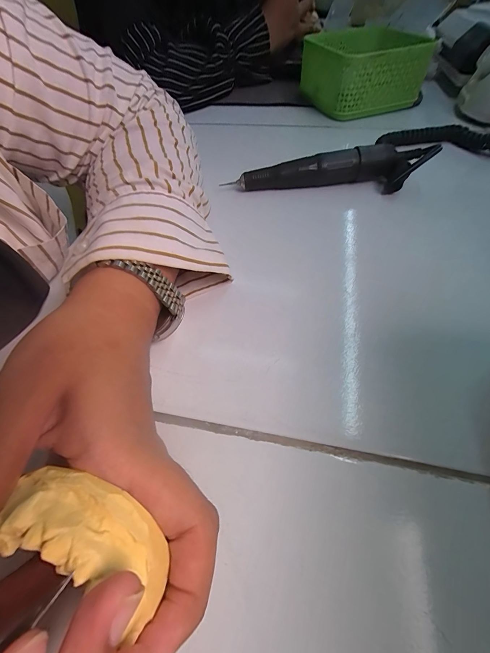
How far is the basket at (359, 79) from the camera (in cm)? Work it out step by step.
Edges: (300, 75), (431, 62)
Real span ≈ 18.7 cm
Span in the image = √((431 - 300)² + (75 - 62)²) = 132 px
Focal length ≈ 280 px
Distance = focal length · real span / span in the image = 280 · 18.7 / 132 = 39.7 cm
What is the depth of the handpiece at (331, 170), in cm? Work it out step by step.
Edges: (222, 186), (441, 145)
Real span ≈ 21.3 cm
Span in the image = √((441 - 222)² + (186 - 145)²) = 223 px
Distance = focal length · real span / span in the image = 280 · 21.3 / 223 = 26.7 cm
